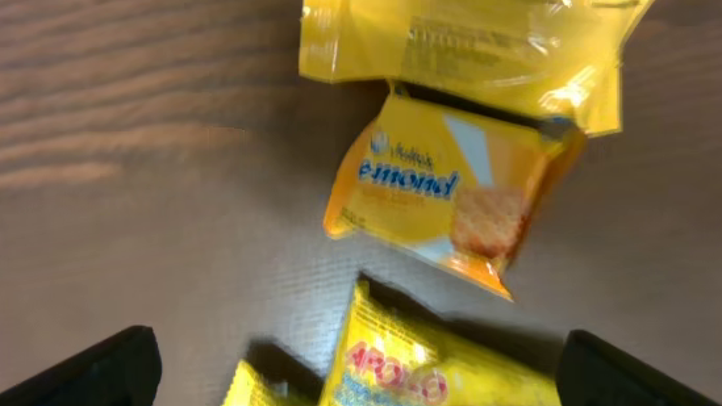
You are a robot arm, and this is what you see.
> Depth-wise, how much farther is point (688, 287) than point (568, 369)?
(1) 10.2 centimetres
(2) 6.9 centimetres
(2) 6.9 centimetres
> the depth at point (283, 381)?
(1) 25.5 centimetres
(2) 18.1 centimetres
(2) 18.1 centimetres
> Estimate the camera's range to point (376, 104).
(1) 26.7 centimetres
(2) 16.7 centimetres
(2) 16.7 centimetres
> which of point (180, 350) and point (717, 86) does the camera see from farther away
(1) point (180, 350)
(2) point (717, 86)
(1) point (180, 350)
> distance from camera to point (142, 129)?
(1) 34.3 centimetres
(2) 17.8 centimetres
(2) 17.8 centimetres
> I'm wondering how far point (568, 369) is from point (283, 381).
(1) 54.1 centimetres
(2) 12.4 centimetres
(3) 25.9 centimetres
(2) 12.4 centimetres
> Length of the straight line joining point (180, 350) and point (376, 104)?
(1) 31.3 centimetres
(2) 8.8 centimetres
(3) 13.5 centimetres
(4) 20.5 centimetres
(3) 13.5 centimetres
